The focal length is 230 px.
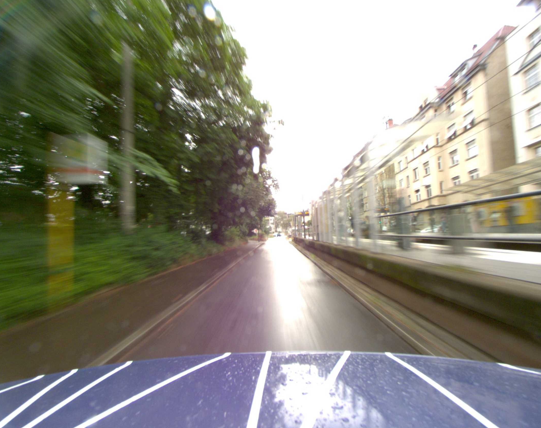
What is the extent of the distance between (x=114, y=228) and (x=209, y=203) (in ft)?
29.1

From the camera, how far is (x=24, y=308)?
385cm

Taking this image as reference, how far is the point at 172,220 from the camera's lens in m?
12.0

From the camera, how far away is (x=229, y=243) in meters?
23.6

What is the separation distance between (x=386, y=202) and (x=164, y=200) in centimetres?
3801

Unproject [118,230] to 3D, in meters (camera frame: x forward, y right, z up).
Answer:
(8.37, -5.52, -0.63)

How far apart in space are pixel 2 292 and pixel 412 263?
25.7 feet

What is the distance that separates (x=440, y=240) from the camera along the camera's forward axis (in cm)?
330

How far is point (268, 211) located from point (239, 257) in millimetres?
16639

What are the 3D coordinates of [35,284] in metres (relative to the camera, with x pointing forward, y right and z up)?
(4.20, -4.38, -1.31)

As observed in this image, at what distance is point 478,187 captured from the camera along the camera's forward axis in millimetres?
13574

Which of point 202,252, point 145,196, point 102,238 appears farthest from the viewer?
point 202,252

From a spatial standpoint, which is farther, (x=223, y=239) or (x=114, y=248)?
(x=223, y=239)

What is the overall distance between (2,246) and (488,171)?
3501 cm

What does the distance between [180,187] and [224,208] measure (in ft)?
29.6

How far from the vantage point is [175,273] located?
9210mm

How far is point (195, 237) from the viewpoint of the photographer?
1403 centimetres

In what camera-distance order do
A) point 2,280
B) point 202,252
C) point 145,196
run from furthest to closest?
point 202,252, point 145,196, point 2,280

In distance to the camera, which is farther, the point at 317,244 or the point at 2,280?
the point at 317,244

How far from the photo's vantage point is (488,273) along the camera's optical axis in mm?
3457

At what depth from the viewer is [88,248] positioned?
6460mm

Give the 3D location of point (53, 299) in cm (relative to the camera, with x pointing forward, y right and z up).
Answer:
(429, -417, -163)

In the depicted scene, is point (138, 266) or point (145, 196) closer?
point (138, 266)
